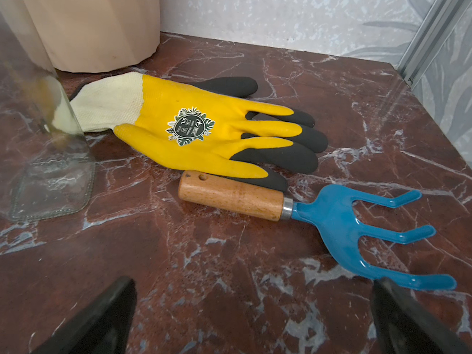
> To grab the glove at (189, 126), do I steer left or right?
left
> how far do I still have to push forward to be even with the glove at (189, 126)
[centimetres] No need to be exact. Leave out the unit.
15
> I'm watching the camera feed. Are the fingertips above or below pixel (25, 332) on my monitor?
above
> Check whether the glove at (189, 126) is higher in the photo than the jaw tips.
yes
